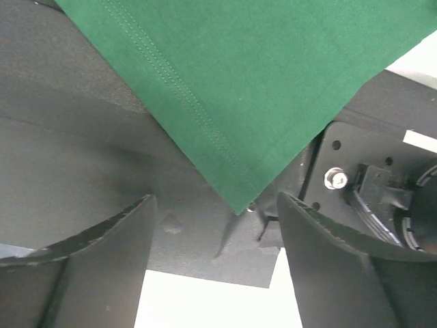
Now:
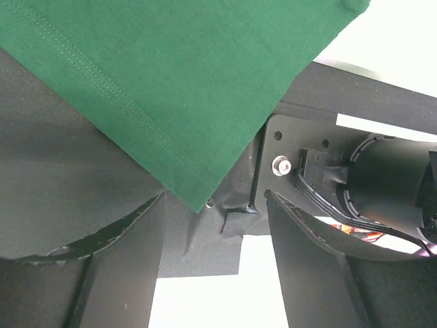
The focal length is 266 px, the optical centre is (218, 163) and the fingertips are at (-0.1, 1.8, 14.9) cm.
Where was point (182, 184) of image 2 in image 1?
[226, 181]
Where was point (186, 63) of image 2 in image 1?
[247, 56]
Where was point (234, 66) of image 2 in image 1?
[298, 64]
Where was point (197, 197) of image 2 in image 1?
[240, 198]
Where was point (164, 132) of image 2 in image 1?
[215, 125]
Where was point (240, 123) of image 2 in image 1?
[296, 126]
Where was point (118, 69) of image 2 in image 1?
[178, 54]
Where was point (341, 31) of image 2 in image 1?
[425, 38]
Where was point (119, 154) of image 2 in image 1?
[167, 142]
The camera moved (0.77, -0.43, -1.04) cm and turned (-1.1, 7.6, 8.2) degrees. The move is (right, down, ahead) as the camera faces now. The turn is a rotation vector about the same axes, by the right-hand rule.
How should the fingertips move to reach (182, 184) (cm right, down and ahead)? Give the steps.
Same point in image 1: (226, 181)
Lens distortion: small
Without the rotation = (226, 181) rotated by (1.1, -7.6, -8.2) degrees = (193, 177)
Disparity in x = 193 − 182 = 11 px
Pixels from centre = 193 − 218 = -25 px
Depth = (focal length × move right − pixels from centre × move ahead) / disparity = (266 × 0.77 − (-25) × (-1.04)) / 11 = (204.82 − 26) / 11 = 178.82 / 11 = 16.3 cm
Right of the camera = (x − centre x) × depth / focal length = (182 − 218) × 16.3 / 266 = -2.2 cm
Down from the camera = (y − centre y) × depth / focal length = (184 − 163) × 16.3 / 266 = 1.3 cm
Offset = (right, down, depth) − fingertips = (-2.2, 1.3, 16.3) − (-0.1, 1.8, 14.9) = (-2.1, -0.5, 1.4) cm
Between the fingers? maybe
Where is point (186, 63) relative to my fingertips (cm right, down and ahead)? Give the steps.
Same point in image 1: (247, 56)
Lens distortion: small, but there's too little parallax to triangulate reliably
Estimated depth ≈ 16.2 cm
Right of the camera = (x − centre x) × depth / focal length = (186 − 218) × 16.2 / 266 = -1.9 cm
Down from the camera = (y − centre y) × depth / focal length = (63 − 163) × 16.2 / 266 = -6.1 cm
Offset = (right, down, depth) − fingertips = (-1.9, -6.1, 16.2) − (-0.1, 1.8, 14.9) = (-1.8, -7.9, 1.3) cm
Between the fingers? no
